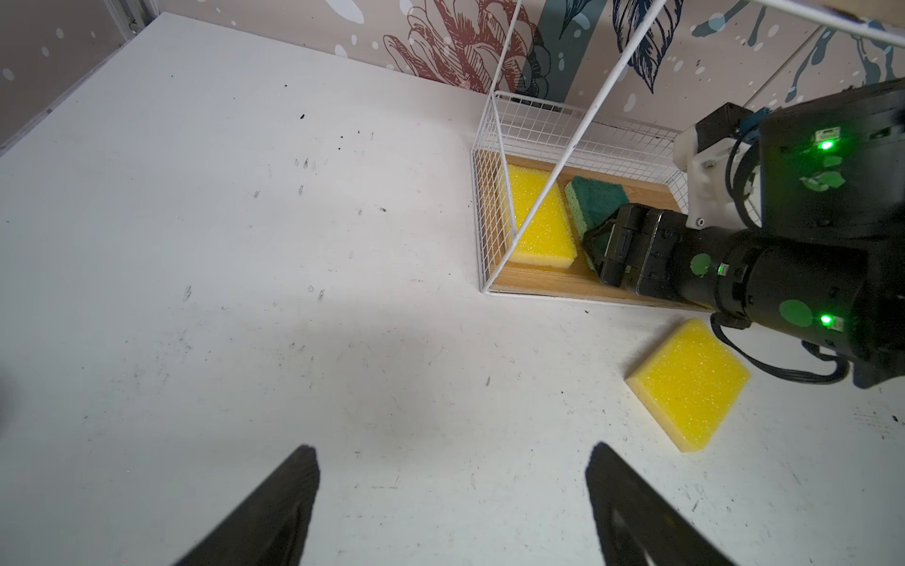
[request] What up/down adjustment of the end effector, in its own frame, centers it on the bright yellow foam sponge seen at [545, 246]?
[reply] down 2.9cm
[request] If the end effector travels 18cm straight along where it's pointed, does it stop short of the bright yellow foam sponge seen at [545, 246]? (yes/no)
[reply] yes
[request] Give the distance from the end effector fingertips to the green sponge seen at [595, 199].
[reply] 35.2cm
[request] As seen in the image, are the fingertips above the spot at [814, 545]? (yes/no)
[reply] yes
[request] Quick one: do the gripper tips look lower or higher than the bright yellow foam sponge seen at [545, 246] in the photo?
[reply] lower
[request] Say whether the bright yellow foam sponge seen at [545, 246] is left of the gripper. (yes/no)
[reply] no
